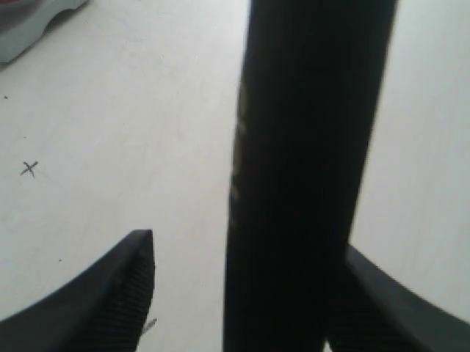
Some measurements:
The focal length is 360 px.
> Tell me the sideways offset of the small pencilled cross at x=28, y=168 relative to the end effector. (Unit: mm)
left 111
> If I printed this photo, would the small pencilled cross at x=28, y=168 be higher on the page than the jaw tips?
yes
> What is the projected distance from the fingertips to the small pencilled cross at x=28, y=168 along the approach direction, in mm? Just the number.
79
